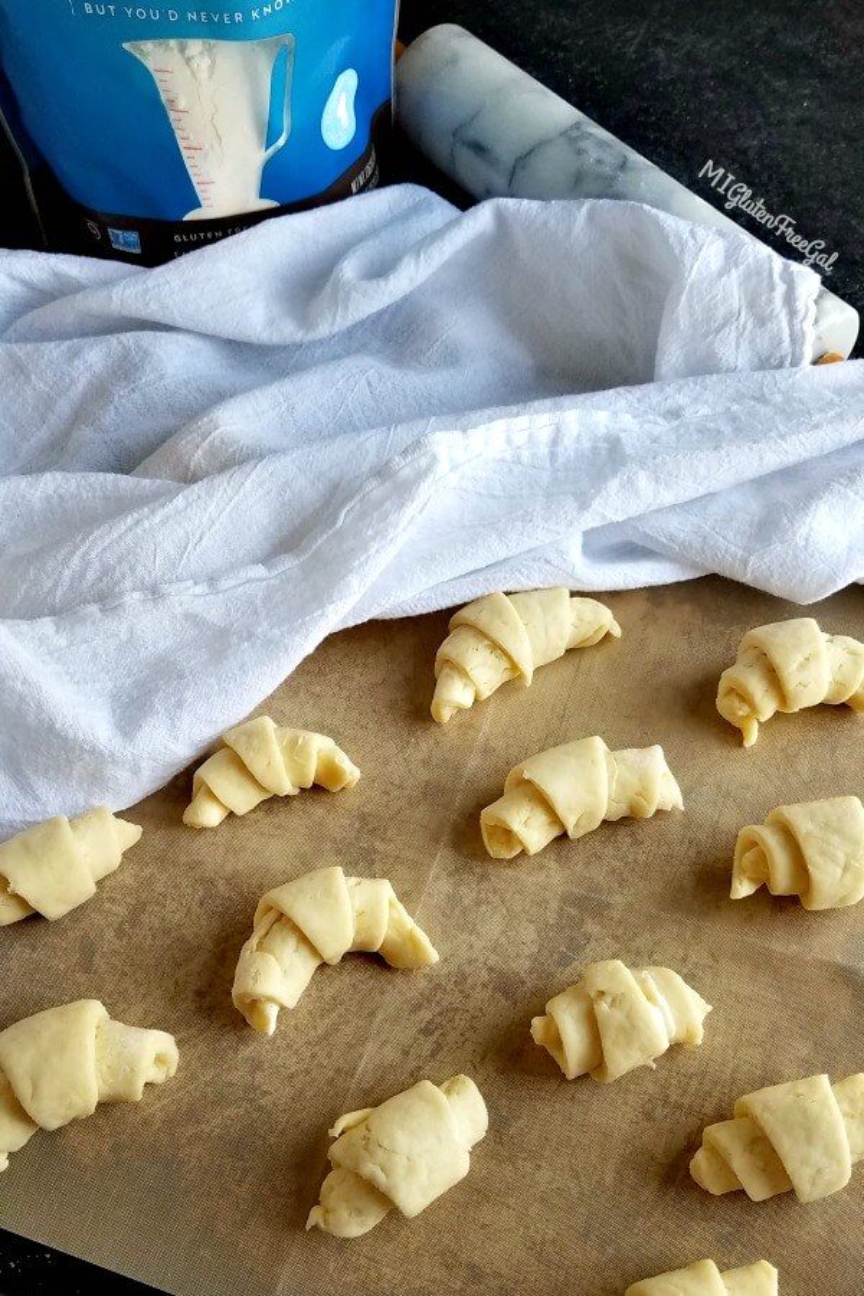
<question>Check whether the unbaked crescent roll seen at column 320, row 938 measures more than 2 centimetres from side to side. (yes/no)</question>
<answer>Yes</answer>
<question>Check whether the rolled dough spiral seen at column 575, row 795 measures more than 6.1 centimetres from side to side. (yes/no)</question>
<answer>No</answer>
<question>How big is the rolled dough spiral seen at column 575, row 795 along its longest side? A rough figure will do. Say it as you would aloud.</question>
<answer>Eight centimetres</answer>
